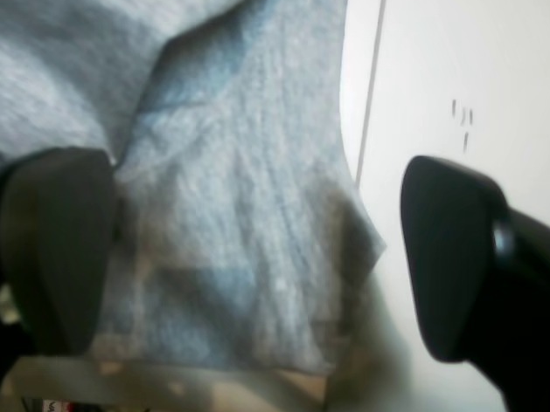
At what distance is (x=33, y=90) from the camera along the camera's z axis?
0.469 ft

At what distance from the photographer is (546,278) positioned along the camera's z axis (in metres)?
0.066

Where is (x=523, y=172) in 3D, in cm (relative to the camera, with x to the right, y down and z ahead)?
(9.1, -1.2, 18.1)

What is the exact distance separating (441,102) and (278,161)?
62mm

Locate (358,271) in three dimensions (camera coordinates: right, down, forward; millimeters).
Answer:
(30, 24, 176)

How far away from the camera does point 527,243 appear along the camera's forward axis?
0.070m

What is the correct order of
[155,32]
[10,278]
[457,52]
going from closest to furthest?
1. [10,278]
2. [155,32]
3. [457,52]

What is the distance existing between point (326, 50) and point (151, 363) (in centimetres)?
12.9

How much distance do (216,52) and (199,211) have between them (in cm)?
5.3

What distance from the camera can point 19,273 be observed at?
6.9cm

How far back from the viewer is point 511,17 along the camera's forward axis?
17.3 cm

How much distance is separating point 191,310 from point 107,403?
0.051 metres

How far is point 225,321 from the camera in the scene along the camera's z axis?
0.546ft

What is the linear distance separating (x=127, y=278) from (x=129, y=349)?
0.027 metres

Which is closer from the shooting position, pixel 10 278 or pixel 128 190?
pixel 10 278

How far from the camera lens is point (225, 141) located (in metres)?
0.158

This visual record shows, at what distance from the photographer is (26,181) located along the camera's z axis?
7.1 centimetres

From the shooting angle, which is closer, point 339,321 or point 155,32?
point 155,32

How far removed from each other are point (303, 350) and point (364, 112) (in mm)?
85

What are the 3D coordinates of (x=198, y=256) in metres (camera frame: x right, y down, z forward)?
(-0.026, 0.017, 0.162)

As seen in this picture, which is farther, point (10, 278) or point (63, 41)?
point (63, 41)

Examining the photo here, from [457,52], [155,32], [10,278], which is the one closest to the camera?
[10,278]

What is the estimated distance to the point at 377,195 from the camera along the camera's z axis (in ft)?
0.578
